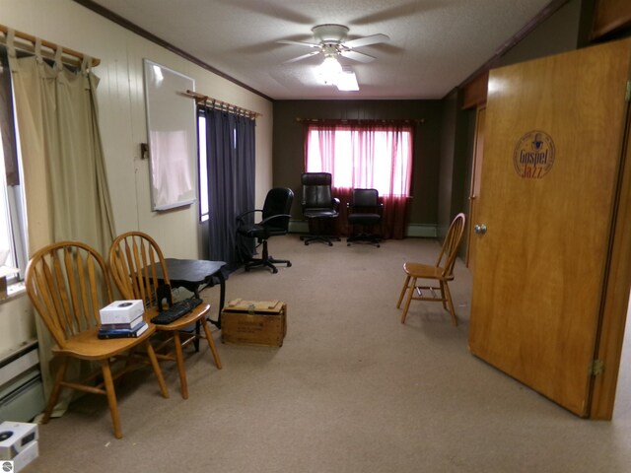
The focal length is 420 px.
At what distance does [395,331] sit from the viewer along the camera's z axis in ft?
10.8

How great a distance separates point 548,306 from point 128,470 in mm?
2231

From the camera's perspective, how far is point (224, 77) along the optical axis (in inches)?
190

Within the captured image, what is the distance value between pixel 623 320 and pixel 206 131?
148 inches

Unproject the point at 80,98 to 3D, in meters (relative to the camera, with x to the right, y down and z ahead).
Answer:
(-1.33, -0.78, 2.38)

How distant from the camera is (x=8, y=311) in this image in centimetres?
208

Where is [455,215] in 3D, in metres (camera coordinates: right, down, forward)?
(1.88, -0.29, 5.68)

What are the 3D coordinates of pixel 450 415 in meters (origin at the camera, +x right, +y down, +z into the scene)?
(0.71, 0.94, 2.21)

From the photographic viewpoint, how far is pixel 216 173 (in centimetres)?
448

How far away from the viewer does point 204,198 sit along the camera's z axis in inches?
179

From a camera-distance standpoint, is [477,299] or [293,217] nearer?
[477,299]

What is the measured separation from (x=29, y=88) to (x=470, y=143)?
15.5 feet

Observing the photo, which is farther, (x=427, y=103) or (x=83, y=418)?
(x=427, y=103)

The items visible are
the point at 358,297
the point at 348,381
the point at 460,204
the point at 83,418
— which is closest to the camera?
the point at 83,418

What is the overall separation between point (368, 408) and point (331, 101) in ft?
18.7

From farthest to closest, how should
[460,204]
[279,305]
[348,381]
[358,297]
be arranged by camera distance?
[460,204] → [358,297] → [279,305] → [348,381]

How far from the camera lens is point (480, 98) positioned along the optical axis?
4.52m

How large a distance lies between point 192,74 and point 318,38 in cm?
148

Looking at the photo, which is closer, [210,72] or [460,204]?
[210,72]

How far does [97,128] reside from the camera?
97.3 inches

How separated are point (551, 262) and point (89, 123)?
2711 mm

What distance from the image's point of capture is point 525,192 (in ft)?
7.90

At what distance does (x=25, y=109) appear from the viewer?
2.04 metres
